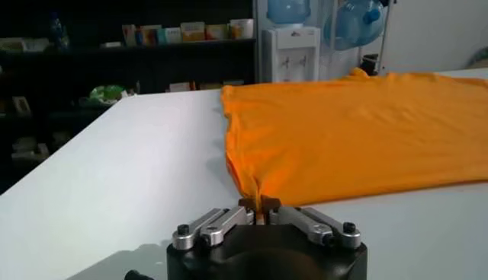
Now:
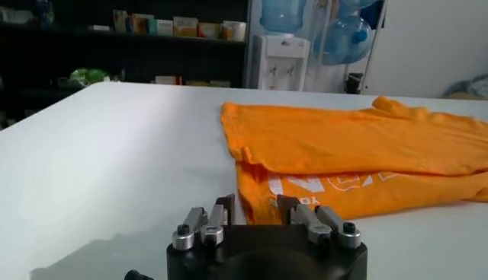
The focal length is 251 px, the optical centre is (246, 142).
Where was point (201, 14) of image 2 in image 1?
[207, 17]
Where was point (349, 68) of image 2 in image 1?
[363, 50]
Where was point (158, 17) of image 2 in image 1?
[165, 25]
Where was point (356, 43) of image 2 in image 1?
[368, 24]
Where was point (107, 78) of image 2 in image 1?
[124, 93]
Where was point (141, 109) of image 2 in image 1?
[172, 118]
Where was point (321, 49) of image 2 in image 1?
[332, 34]
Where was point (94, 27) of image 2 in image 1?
[106, 45]
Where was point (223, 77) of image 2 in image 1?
[235, 76]
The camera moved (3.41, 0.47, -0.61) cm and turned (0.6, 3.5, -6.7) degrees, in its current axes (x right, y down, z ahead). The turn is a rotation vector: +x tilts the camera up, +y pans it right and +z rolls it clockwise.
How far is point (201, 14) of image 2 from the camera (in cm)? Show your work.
Same point in image 1: (207, 17)
Lens distortion: small
Without the rotation = (207, 17) rotated by (-0.6, -3.5, 6.7) degrees = (206, 14)
Shift in x = 206 - 201 = 5 px, too small to triangulate
Estimated depth ≈ 167.8 cm
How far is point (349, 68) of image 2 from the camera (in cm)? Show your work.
Same point in image 1: (363, 50)
Lens distortion: small
Without the rotation = (363, 50) rotated by (-0.6, -3.5, 6.7) degrees = (354, 68)
Shift in x = 354 - 349 = 5 px, too small to triangulate
Estimated depth ≈ 194.8 cm
